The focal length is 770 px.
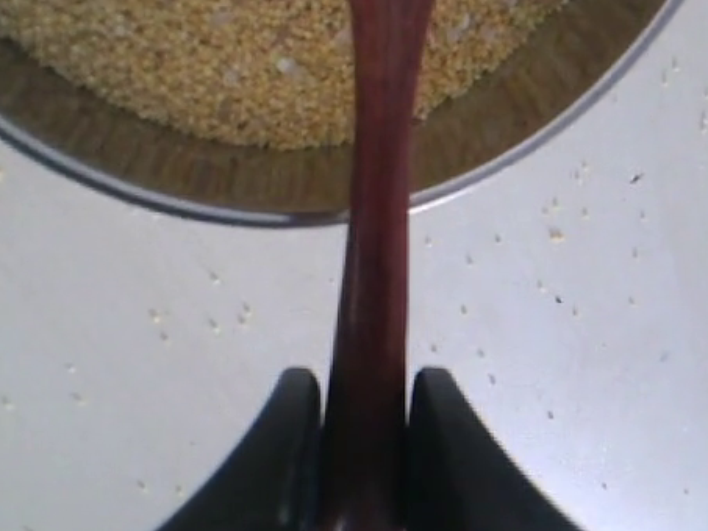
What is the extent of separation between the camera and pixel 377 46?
10.3 cm

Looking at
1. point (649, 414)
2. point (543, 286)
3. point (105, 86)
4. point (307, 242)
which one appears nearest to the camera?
point (105, 86)

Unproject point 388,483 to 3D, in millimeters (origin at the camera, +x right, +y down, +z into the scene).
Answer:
(5, 29, 105)

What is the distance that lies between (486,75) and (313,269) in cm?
8.2

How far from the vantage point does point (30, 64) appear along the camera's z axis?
0.383 ft

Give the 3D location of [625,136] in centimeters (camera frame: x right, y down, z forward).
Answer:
(7.7, -3.7, 21.7)

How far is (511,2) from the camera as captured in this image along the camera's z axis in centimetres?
13.8

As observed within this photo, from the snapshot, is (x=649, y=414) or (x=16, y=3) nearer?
(x=16, y=3)

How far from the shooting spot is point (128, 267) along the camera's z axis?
0.627ft

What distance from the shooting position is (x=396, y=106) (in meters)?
0.104

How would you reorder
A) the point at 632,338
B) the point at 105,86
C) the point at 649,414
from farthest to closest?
the point at 649,414, the point at 632,338, the point at 105,86

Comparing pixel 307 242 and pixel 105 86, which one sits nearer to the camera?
pixel 105 86

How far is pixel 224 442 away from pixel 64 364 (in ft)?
0.172

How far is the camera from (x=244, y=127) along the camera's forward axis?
0.446 feet

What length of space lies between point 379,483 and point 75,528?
15.3cm

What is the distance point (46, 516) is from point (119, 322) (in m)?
0.064

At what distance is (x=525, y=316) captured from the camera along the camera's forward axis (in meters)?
0.239

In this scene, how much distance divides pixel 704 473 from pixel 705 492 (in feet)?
0.039

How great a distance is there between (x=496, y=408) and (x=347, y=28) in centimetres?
15.8

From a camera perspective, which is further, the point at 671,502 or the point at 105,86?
the point at 671,502

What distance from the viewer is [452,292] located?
22.6 centimetres

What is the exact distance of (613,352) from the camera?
0.259 m

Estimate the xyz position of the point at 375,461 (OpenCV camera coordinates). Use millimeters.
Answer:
(3, 26, 104)
